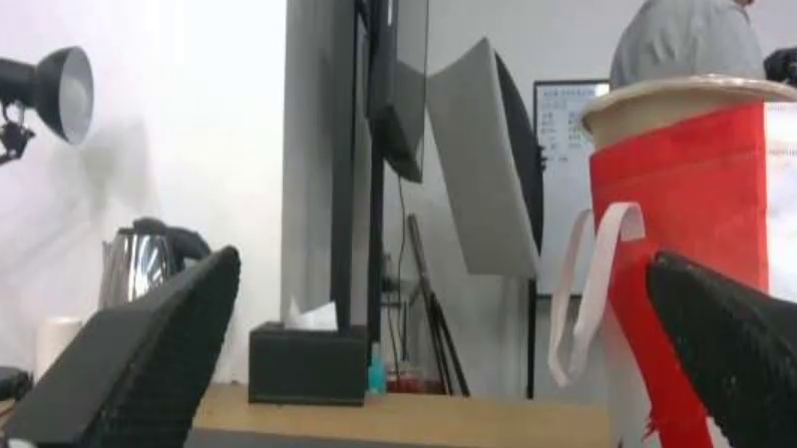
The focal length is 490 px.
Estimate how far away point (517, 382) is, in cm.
320.5
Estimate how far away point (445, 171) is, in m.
2.183
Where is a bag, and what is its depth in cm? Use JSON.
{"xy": [759, 190], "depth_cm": 31.8}
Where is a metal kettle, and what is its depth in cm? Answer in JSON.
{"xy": [147, 253], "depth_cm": 85.7}
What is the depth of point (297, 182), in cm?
103.6
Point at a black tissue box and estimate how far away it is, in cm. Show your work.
Location: (298, 366)
Edges: (250, 362), (367, 365)
Apparent size = √((367 − 250)² + (365 − 362)²) = 117 px
Actual size ≈ 20.2 cm
Distance from the camera = focal length × actual size ÷ apparent size = 490 × 20.2 ÷ 117 = 84.6 cm
